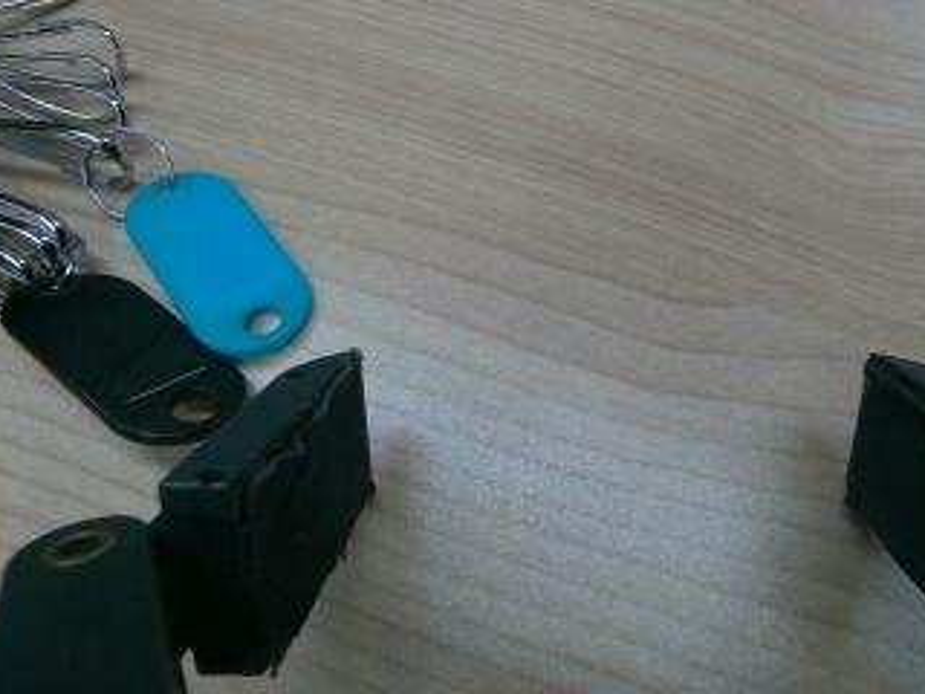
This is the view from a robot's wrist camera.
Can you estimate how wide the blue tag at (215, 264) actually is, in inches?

about 0.9 in

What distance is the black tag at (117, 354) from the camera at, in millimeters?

about 110 mm

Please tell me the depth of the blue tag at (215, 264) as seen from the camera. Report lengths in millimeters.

about 119 mm

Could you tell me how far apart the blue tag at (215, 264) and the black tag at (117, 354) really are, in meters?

about 0.023 m

